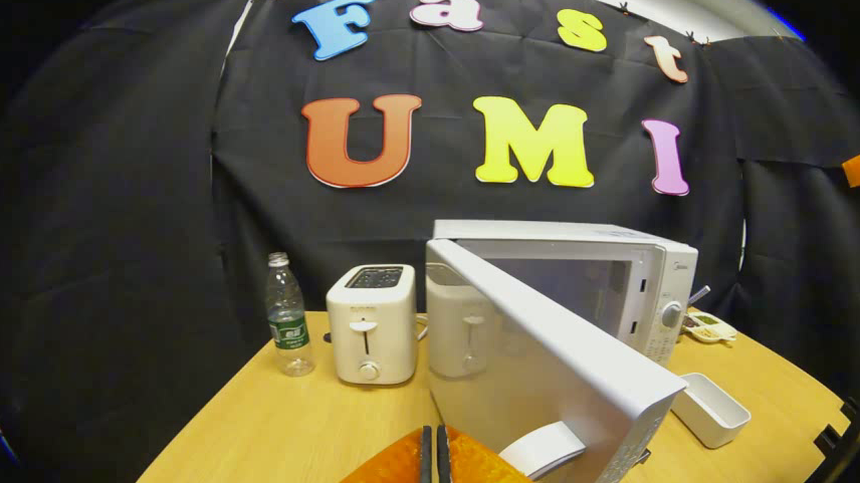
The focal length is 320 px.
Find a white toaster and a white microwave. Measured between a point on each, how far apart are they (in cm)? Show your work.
White toaster: pixel (372, 292), depth ~ 42.5 cm
White microwave: pixel (609, 270), depth ~ 45.9 cm
Offset in the image plane ~ 36.0 cm
Depth offset = 45.9 - 42.5 = 3.4 cm
Distance = sqrt(offset in the image plane**2 + depth offset**2) = sqrt(36.0**2 + 3.4**2) = 36.2 cm
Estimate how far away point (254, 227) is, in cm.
70.8
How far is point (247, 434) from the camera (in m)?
0.306
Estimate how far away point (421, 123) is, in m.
0.707
